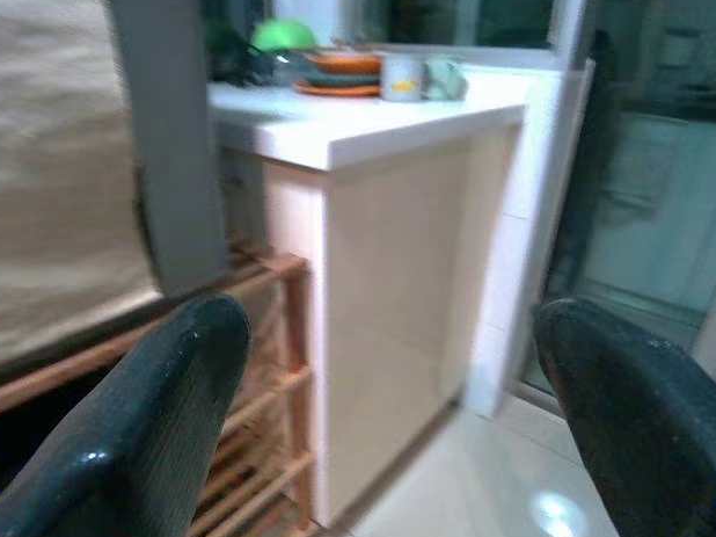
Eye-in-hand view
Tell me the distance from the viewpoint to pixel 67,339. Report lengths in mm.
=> Estimated at 409 millimeters.
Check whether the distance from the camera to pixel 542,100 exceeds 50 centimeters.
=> yes
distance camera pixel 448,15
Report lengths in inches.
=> Looks like 42 inches.
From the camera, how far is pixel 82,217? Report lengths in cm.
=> Somewhere near 38 centimeters.
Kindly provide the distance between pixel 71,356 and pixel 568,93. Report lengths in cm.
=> Estimated: 89 centimeters.
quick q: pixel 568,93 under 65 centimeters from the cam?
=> no
